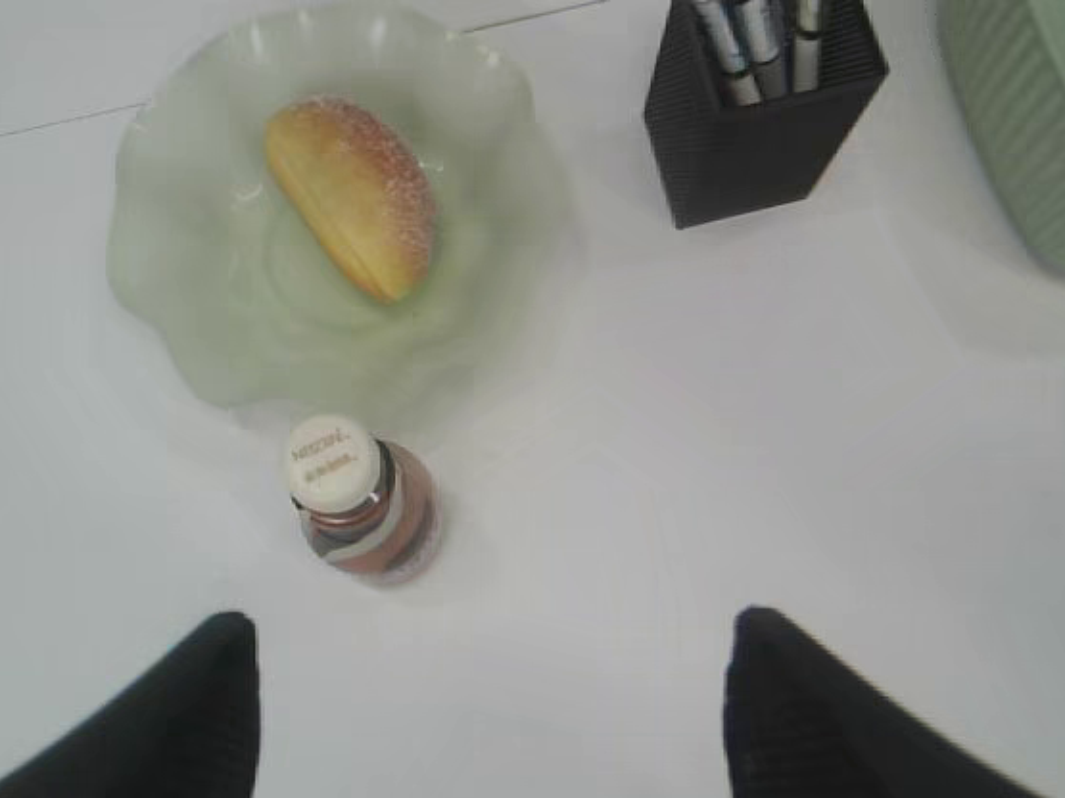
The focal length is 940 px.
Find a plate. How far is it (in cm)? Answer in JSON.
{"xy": [215, 259], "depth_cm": 48.7}
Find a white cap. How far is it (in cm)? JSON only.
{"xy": [331, 449], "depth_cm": 30.7}
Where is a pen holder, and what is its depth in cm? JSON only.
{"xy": [732, 162], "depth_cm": 43.6}
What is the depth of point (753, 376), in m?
0.478
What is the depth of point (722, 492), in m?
0.464
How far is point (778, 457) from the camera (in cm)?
46.7
